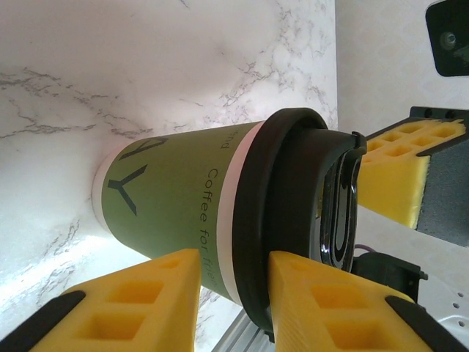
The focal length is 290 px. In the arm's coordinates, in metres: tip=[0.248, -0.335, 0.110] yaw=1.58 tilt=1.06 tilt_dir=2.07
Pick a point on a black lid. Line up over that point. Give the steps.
Black lid: pixel (295, 157)
Going straight down, the gripper lands at: (236, 264)
Gap right in the image: about 0.013 m
Gap up in the image: about 0.035 m
Image right, in the arm's axes = (cos(yaw), sin(yaw)) = (cos(1.58), sin(1.58)) = (-0.009, 1.000)
Image up, in the arm's axes = (-sin(yaw), cos(yaw)) = (-1.000, -0.009)
Move = gap right * image right + gap up * image up = 0.013 * (-0.009, 1.000) + 0.035 * (-1.000, -0.009) = (-0.035, 0.013) m
New position = tip + move = (0.248, -0.335) + (-0.035, 0.013) = (0.213, -0.322) m
Distance to move = sqrt((-0.035)^2 + 0.013^2) = 0.037 m
Already lined up (within 0.02 m)? 0.037 >= 0.02, so no
